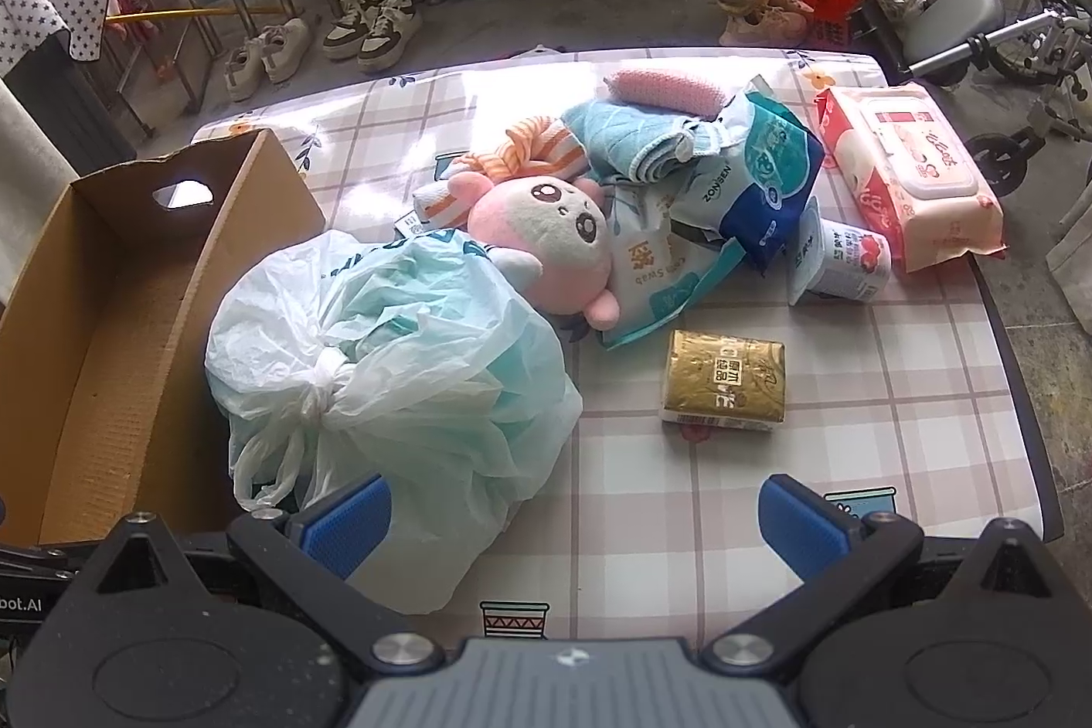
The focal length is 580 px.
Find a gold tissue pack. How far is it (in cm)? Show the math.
Position in the image: (720, 380)
Endpoints: (664, 375), (784, 386)
Size in pixels = sqrt((784 - 664)^2 + (386 - 375)^2) = 121 px
True size ≈ 7.6 cm
Depth = focal length * true size / size in pixels = 580 * 7.6 / 121 = 36.4 cm
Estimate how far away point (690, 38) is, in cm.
125.7
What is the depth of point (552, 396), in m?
0.30
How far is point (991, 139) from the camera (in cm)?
87.2
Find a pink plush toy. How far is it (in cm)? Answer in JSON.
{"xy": [553, 220], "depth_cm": 34.8}
